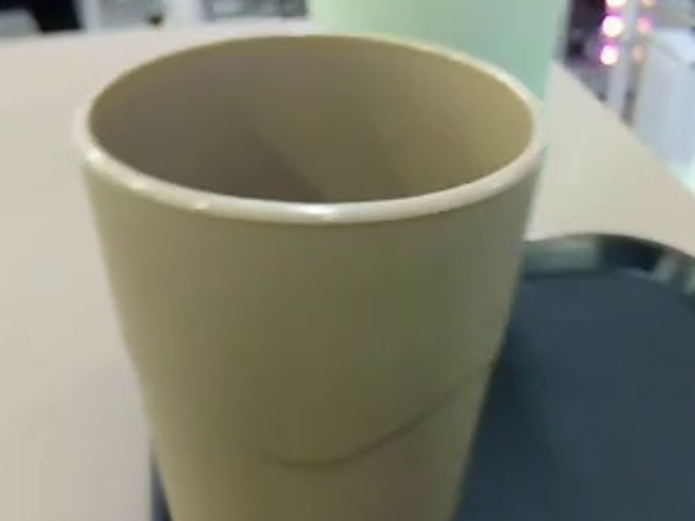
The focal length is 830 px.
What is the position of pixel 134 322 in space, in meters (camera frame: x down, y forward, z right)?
(0.011, 0.143, -0.037)

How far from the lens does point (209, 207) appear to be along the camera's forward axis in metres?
0.117

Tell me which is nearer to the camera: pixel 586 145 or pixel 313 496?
pixel 313 496

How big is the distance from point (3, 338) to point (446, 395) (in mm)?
258

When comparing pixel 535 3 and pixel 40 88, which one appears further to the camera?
pixel 40 88

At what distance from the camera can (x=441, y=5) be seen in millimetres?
234

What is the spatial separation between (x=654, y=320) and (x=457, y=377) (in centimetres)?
25.0

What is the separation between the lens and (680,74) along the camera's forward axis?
1974 millimetres

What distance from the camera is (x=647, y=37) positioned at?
215.1 centimetres

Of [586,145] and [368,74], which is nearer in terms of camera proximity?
[368,74]

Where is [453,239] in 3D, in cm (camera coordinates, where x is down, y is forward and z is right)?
(-0.3, 12.5, 1.6)

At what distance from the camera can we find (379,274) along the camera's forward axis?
0.122m

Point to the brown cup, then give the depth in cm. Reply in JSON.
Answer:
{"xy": [310, 409], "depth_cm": 13.7}

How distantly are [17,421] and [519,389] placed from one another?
197mm

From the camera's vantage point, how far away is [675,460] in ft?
0.960

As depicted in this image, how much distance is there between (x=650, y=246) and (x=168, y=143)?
0.292 meters

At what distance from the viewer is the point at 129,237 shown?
128 millimetres

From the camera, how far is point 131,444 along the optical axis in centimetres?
29.6
